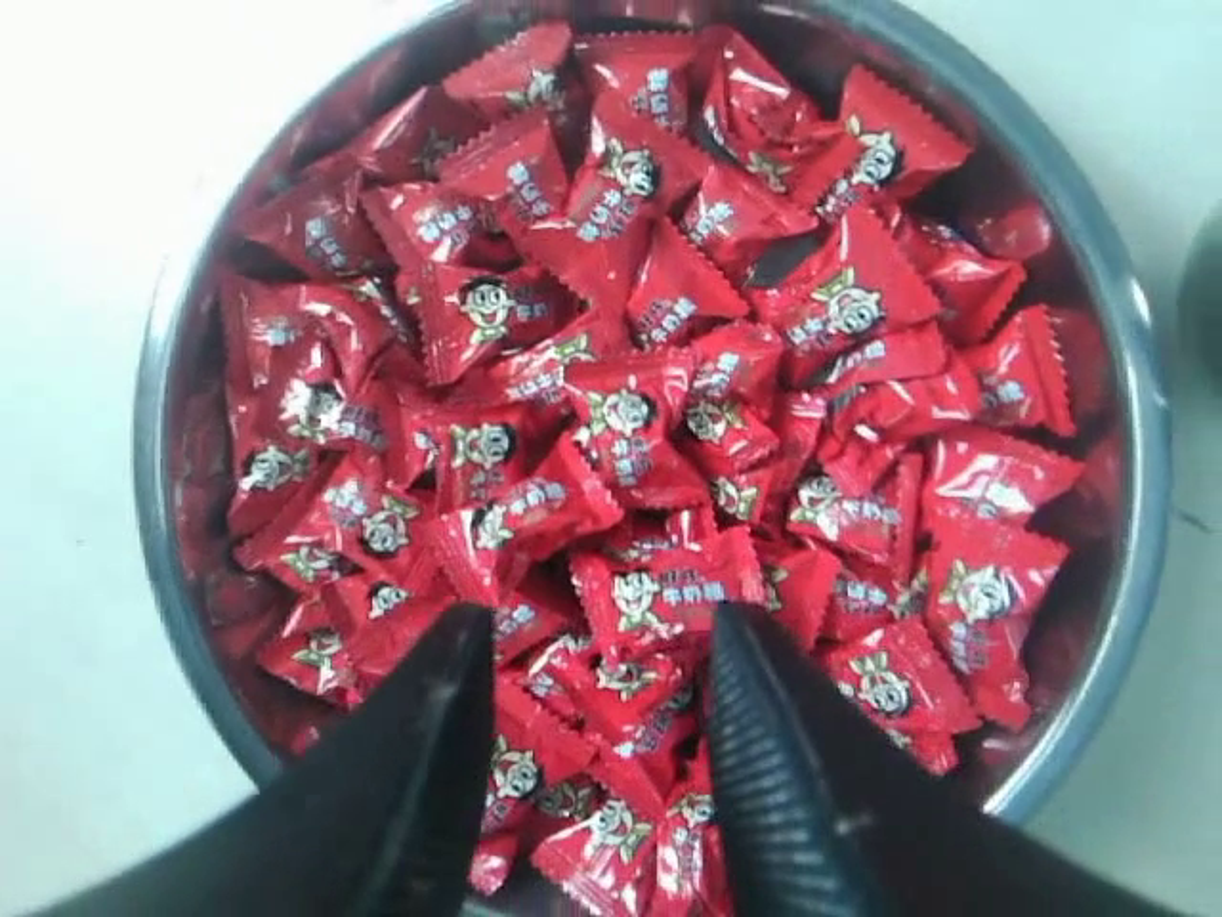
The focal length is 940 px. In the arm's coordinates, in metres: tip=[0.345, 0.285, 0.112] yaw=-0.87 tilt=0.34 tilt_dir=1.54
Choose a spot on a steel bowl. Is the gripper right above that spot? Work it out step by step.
Steel bowl: at (1020, 172)
Spot straight below the gripper: (715, 494)
Gap right in the picture ≈ 0.060 m
Gap up in the picture ≈ 0.073 m
Picture right, in the arm's axes = (cos(yaw), sin(yaw)) = (cos(-0.87), sin(-0.87)) = (0.645, -0.764)
Picture up, in the arm's axes = (-sin(yaw), cos(yaw)) = (0.764, 0.645)
Move = gap right × picture right + gap up × picture up = 0.060 × (0.645, -0.764) + 0.073 × (0.764, 0.645) = (0.094, 0.001) m
Goal = tip + move = (0.345, 0.285) + (0.094, 0.001) = (0.439, 0.286) m
Distance to move = √(0.094² + 0.001²) = 0.094 m
Lined up (within 0.02 m)? 0.094 ≥ 0.02, so no
